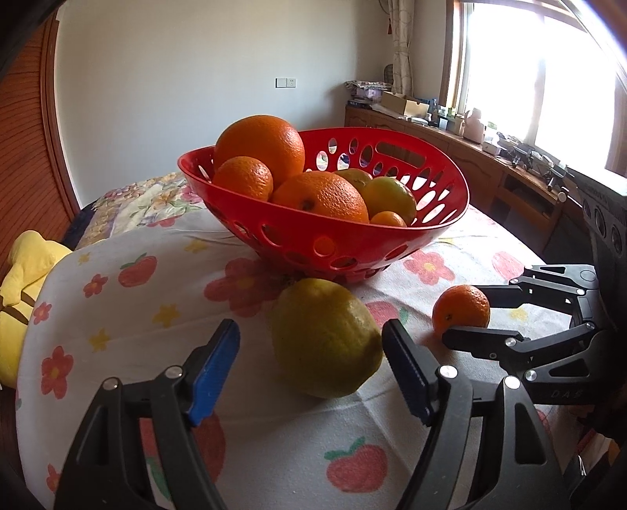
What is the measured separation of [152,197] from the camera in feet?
2.85

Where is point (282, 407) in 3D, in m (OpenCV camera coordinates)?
(-0.017, 0.087, 0.123)

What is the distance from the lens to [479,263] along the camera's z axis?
0.769ft

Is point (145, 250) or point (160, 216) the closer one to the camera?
point (145, 250)

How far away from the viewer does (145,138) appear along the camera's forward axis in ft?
4.46

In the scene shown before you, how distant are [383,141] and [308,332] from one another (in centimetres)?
25.4

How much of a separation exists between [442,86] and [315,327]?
2.09 m

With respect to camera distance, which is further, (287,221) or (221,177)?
(221,177)

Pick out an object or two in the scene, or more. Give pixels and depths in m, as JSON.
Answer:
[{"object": "yellow-green pear", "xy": [325, 337], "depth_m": 0.106}, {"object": "red basket", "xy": [345, 243], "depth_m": 0.111}]

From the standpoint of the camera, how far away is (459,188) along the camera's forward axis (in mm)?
170

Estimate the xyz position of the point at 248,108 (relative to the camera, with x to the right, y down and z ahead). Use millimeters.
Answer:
(-500, -1214, 1599)

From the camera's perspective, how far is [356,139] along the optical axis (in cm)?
27.8

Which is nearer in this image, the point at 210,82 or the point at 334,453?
the point at 334,453

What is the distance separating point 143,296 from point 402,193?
0.25 meters

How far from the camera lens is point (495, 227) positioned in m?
0.30

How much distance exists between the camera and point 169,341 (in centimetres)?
14.9

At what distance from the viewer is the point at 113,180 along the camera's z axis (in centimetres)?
140.1

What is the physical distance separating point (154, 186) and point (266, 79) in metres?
1.26
